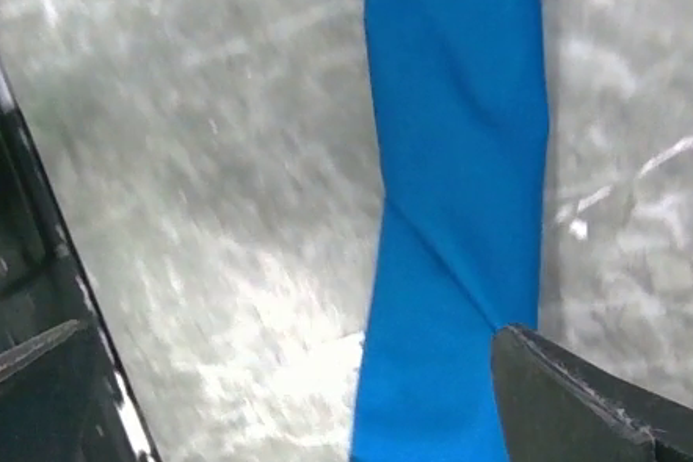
- finger-to-blue napkin at (453, 30) gap (inches): 8.8
